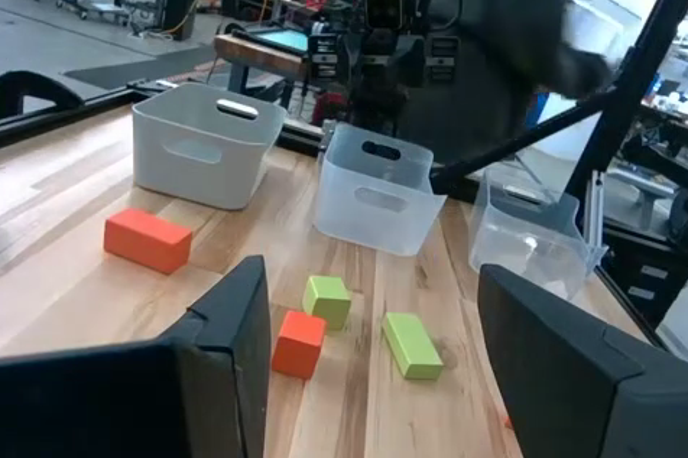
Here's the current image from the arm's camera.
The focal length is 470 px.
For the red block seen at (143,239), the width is 1.5 inches.
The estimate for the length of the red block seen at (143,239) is 2.7 inches.
